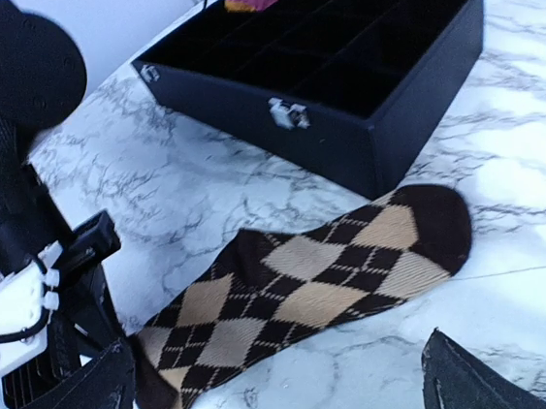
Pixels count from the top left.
the spot at (478, 336) camera range: 157 mm
the spot at (3, 191) camera range: 136 mm
the spot at (311, 127) camera range: 215 mm
the spot at (119, 208) camera range: 332 mm
the spot at (465, 263) camera range: 184 mm
the spot at (371, 220) camera range: 215 mm
straight-line distance the spot at (371, 220) to the spot at (465, 263): 68 mm
